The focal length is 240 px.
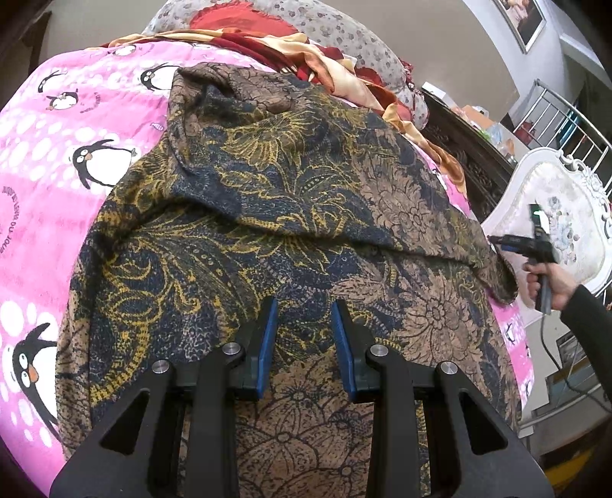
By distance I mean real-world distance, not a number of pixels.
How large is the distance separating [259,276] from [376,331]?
7.7cm

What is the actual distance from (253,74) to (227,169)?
0.14m

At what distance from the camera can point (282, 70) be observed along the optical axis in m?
0.28

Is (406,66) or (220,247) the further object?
(406,66)

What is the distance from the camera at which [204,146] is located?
0.512 feet

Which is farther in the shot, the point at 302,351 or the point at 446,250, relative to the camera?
the point at 446,250

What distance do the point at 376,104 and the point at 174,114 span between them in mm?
401

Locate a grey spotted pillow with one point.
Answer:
(344,30)

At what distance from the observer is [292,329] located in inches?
4.37

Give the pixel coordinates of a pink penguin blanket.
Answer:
(57,152)

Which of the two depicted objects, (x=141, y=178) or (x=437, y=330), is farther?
(x=437, y=330)

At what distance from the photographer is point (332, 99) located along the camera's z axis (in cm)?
25.0

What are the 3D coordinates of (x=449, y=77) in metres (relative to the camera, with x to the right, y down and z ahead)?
(0.999, -1.182, 1.050)

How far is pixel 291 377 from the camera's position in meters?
0.10

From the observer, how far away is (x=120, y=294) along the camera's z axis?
0.254 feet

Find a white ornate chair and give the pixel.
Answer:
[554, 230]

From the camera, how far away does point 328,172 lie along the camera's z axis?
200 mm

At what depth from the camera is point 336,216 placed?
15.4 centimetres

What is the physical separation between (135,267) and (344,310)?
10.0 centimetres

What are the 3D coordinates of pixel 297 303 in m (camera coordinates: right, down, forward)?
(-0.004, 0.028, 0.121)
